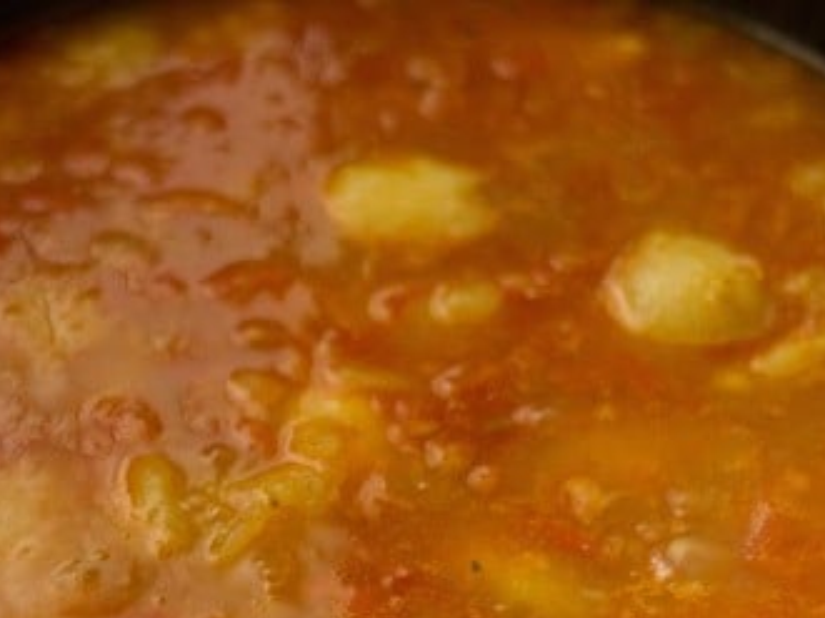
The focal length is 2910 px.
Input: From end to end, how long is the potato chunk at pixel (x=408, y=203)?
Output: 3.4 cm
